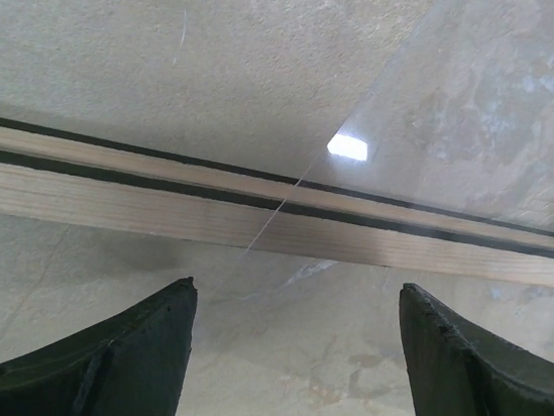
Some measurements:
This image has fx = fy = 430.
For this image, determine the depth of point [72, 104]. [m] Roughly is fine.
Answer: 0.13m.
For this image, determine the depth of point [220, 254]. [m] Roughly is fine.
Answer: 0.16m.
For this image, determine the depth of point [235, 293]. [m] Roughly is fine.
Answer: 0.17m.
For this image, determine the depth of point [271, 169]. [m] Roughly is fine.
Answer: 0.15m.
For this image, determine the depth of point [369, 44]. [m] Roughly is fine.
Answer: 0.14m.
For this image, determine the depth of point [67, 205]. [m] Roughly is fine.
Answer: 0.12m.
